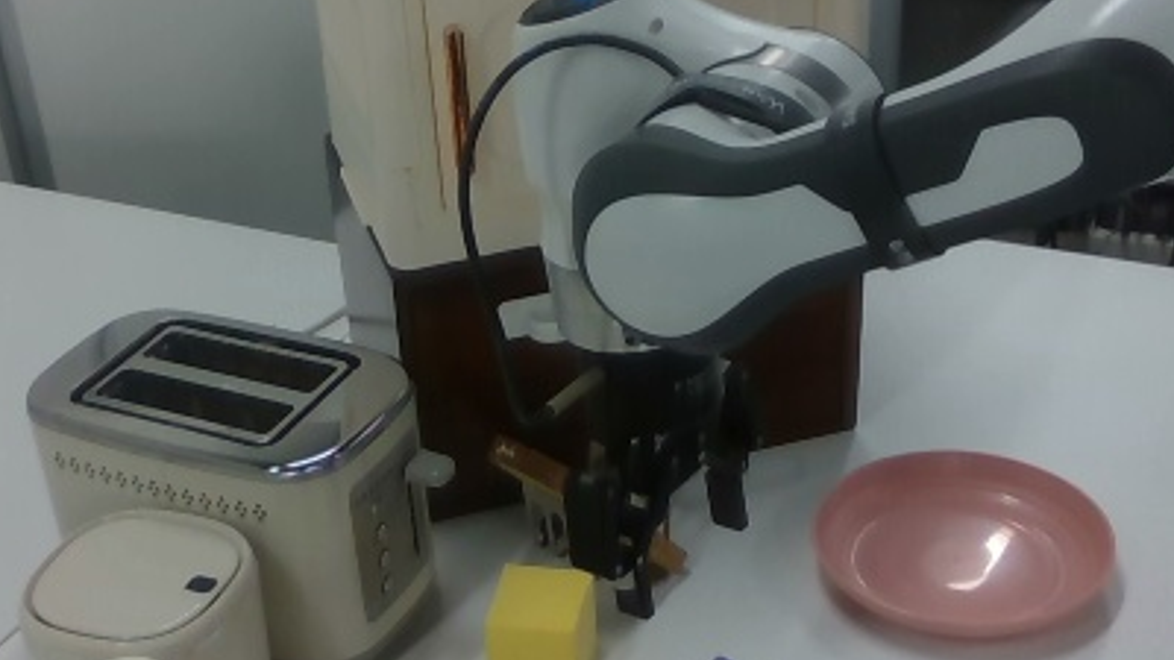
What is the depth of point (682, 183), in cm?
71.9
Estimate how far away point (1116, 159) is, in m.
0.639
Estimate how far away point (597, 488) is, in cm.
91.6
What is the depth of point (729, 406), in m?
1.005
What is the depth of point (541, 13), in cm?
81.6
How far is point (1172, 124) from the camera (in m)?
0.630
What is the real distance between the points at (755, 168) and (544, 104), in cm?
15.4
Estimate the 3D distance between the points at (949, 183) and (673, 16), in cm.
18.6
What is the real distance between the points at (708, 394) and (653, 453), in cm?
4.6
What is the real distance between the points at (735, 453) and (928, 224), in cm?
33.4
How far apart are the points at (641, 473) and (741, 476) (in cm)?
9.8
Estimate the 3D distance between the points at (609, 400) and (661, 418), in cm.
2.8
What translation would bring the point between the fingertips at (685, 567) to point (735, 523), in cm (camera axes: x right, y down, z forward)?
3.1, -2.3, 1.9
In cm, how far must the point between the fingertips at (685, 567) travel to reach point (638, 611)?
5.3
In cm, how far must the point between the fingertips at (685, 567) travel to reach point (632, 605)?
5.8
